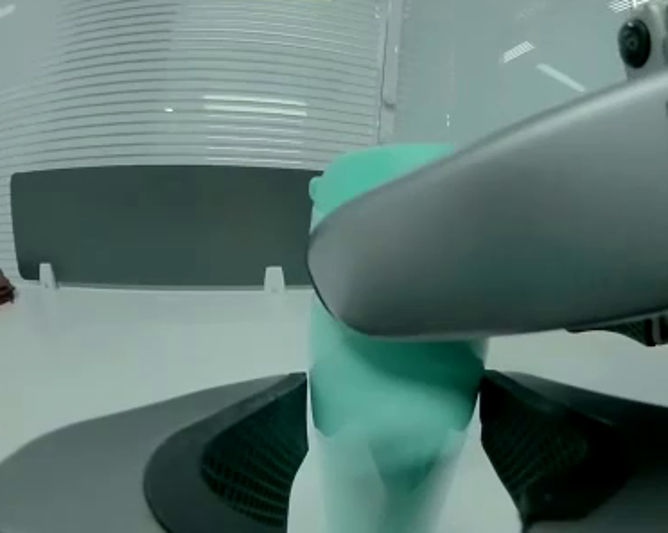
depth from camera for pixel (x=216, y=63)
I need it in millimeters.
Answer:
472 mm
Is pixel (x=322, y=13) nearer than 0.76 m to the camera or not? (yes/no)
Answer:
yes
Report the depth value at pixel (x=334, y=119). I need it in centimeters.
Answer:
53.6 cm
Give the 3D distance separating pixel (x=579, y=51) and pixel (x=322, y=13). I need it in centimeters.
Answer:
61.9 cm
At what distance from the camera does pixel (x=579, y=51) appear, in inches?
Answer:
14.1 in
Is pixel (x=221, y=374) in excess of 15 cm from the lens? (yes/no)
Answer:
yes
